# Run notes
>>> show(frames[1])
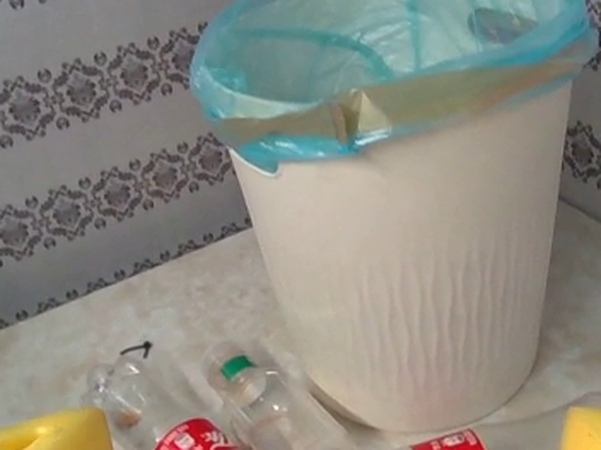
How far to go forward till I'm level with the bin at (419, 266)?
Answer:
11.3 inches
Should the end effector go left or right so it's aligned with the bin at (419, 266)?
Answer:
right
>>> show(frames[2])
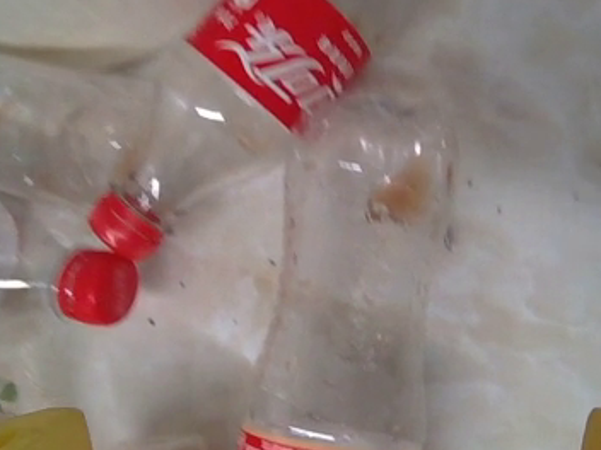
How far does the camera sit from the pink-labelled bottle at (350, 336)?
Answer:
10.4 inches
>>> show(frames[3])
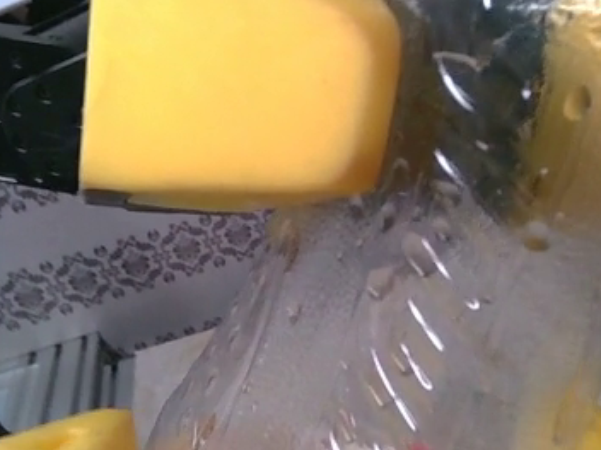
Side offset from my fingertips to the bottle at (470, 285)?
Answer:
right: 0.5 inches
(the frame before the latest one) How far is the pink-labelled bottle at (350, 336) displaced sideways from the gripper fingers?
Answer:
right: 0.3 inches
